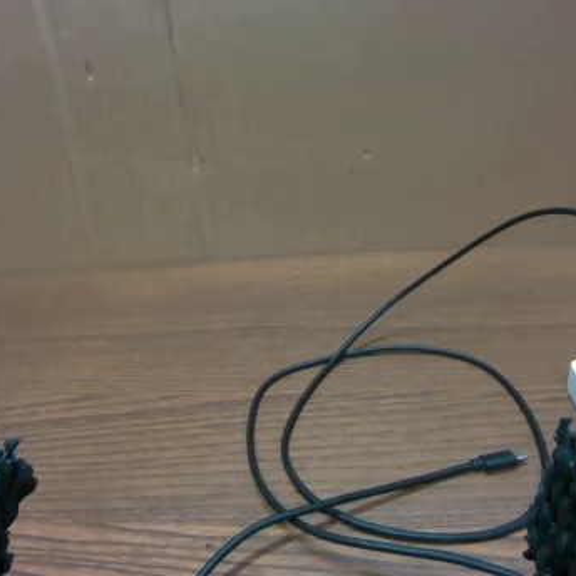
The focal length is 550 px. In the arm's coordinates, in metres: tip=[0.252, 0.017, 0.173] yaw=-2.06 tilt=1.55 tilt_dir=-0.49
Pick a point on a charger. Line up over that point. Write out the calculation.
Charger: pixel (499, 464)
Spot straight below the gripper: below the image
Gap right in the image ≈ 0.112 m
Gap up in the image ≈ 0.173 m
Image right, in the arm's axes = (cos(yaw), sin(yaw)) = (cos(-2.06), sin(-2.06)) = (-0.470, -0.883)
Image up, in the arm's axes = (-sin(yaw), cos(yaw)) = (0.883, -0.470)
Move = gap right · image right + gap up · image up = 0.112 · (-0.470, -0.883) + 0.173 · (0.883, -0.470) = (0.100, -0.180) m
New position = tip + move = (0.252, 0.017) + (0.100, -0.180) = (0.352, -0.163) m
Distance to move = √(0.100² + (-0.180)²) = 0.206 m
Lined up to begin with (within 0.02 m)? 0.206 ≥ 0.02, so no
